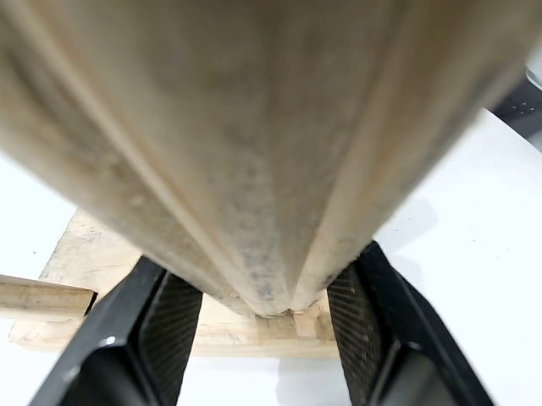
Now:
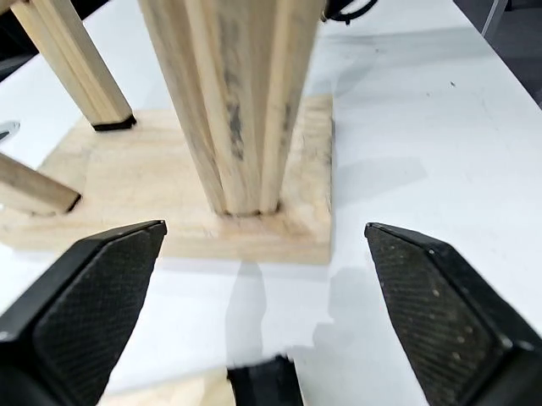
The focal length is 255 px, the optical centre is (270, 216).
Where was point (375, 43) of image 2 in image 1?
hidden
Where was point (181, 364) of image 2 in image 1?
out of view
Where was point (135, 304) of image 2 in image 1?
on the gripper
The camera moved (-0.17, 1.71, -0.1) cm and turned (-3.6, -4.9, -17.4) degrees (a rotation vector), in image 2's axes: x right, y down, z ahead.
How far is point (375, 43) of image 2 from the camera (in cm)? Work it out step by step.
Same point in image 1: hidden, so can't triangulate
Depth by eye ≈ 28.8 cm
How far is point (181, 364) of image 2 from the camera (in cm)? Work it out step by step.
Same point in image 1: out of view, so can't triangulate
Depth by eye ≈ 13.1 cm
